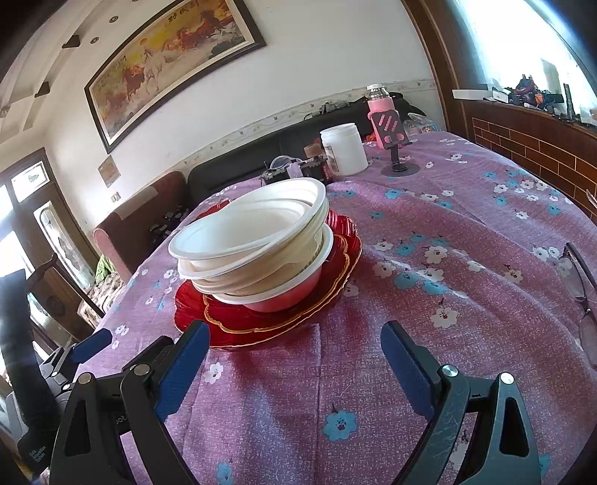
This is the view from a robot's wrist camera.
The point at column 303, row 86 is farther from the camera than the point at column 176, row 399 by 1304 mm.
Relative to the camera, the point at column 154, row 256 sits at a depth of 496 mm.
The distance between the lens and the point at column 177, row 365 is 75 mm.
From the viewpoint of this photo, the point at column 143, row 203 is 1339 mm away.
